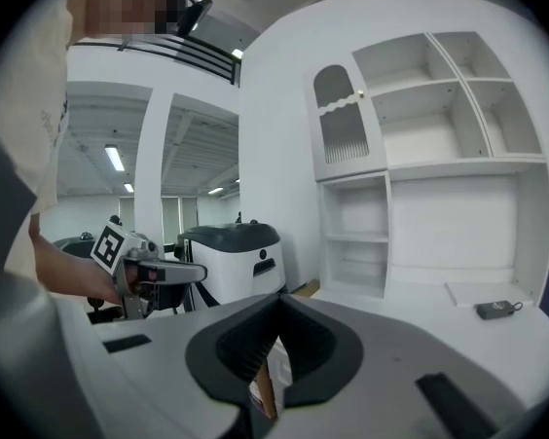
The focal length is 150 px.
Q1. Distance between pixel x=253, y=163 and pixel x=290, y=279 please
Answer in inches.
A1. ~43.3 in

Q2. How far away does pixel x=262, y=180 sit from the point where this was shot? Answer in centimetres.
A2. The camera is 127.1 cm from pixel x=262, y=180.

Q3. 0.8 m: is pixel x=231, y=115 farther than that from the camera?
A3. yes

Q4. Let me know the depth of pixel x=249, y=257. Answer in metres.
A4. The depth is 0.699 m.

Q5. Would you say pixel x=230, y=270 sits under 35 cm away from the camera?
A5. no

